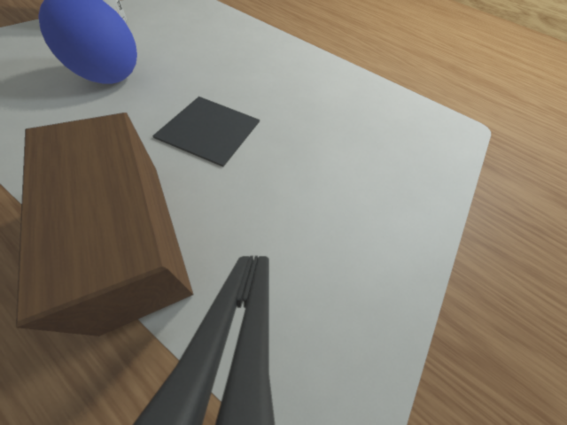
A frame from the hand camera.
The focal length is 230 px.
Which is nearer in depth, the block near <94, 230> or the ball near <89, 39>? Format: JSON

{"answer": "block"}

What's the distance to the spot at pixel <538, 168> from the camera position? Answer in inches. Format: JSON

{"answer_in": 9.5}

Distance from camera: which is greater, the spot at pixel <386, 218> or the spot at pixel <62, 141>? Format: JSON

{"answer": "spot at pixel <386, 218>"}

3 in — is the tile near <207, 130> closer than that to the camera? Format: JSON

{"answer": false}

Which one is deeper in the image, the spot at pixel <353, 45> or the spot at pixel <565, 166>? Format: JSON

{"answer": "spot at pixel <353, 45>"}

